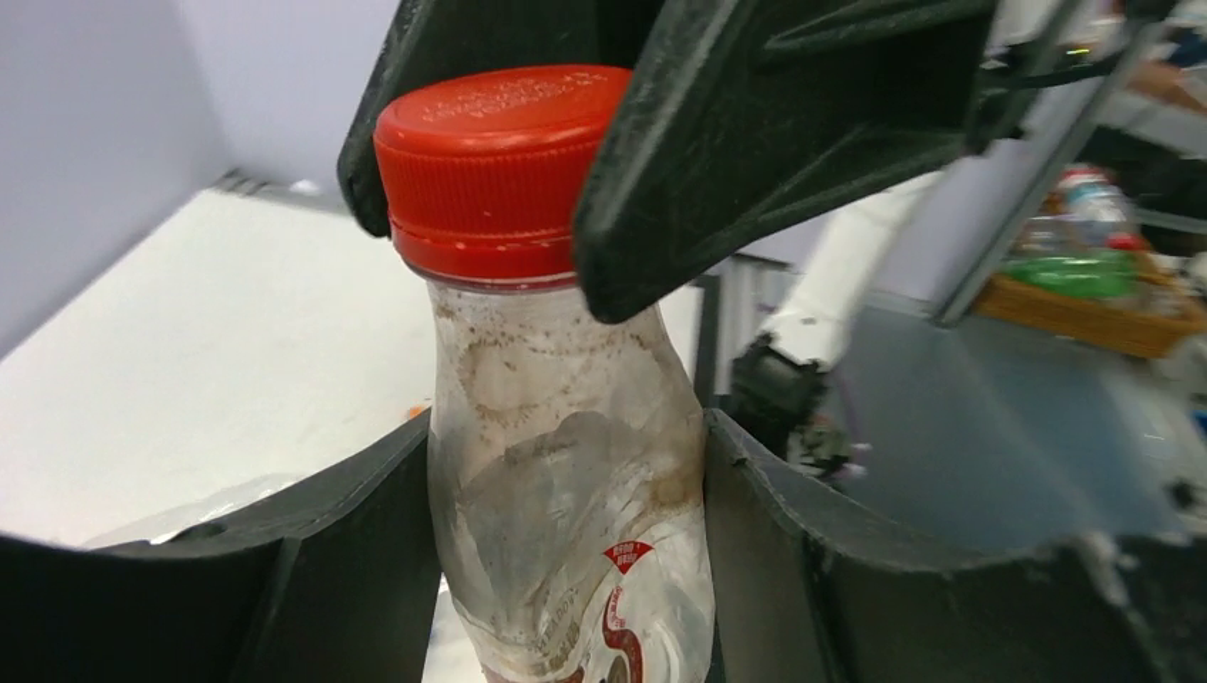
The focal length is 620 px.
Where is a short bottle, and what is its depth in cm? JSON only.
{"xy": [567, 420], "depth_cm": 10.0}
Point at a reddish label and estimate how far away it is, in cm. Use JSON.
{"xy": [626, 551], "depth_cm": 11.2}
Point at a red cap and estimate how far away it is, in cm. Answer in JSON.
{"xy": [488, 138], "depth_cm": 7.1}
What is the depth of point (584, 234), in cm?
6.6
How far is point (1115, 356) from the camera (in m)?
0.813
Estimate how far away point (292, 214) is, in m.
0.830
